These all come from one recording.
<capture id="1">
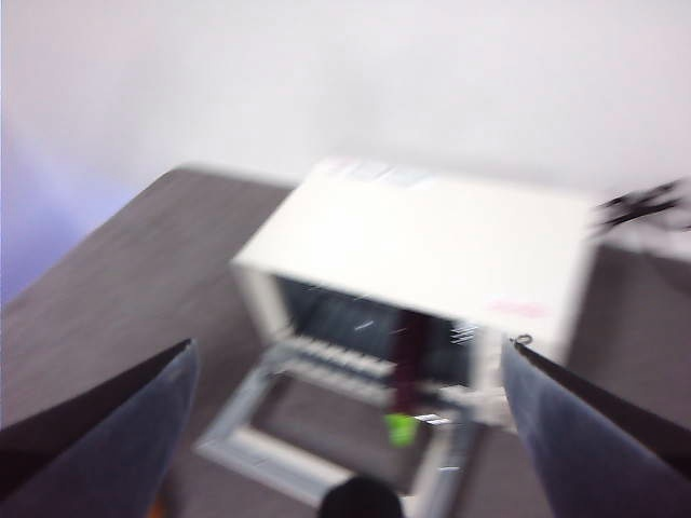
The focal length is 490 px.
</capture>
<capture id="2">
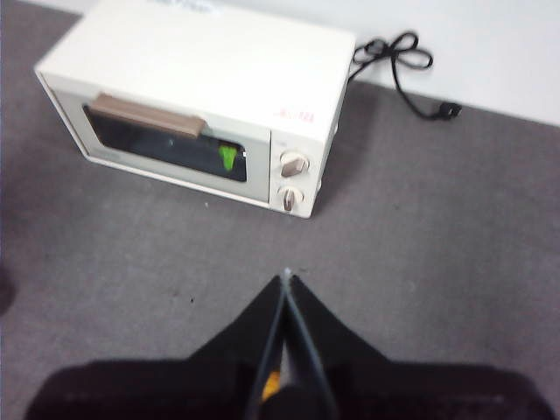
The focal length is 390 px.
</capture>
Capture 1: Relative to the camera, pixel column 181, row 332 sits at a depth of 75.8 centimeters.
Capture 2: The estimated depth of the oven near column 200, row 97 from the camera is 46.2 centimeters.
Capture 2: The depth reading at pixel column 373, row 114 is 76.3 centimeters.
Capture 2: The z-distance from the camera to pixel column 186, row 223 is 60.2 centimeters.
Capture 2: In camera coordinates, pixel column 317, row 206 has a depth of 63.8 centimeters.
